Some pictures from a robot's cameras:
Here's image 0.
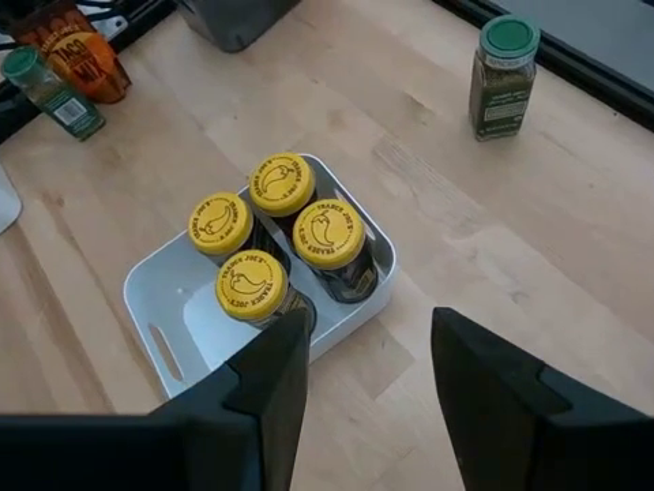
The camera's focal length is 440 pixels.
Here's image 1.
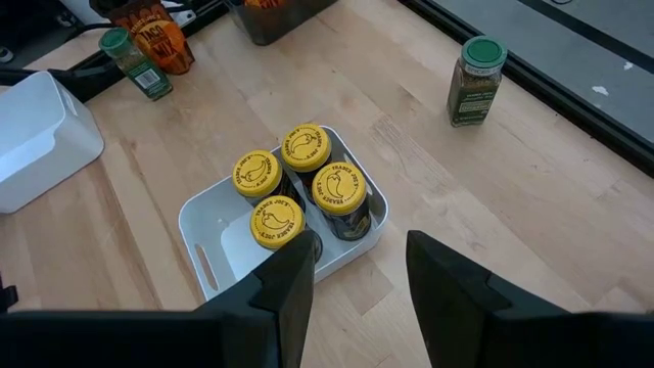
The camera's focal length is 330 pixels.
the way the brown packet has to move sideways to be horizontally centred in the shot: right.
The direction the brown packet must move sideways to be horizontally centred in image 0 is right.
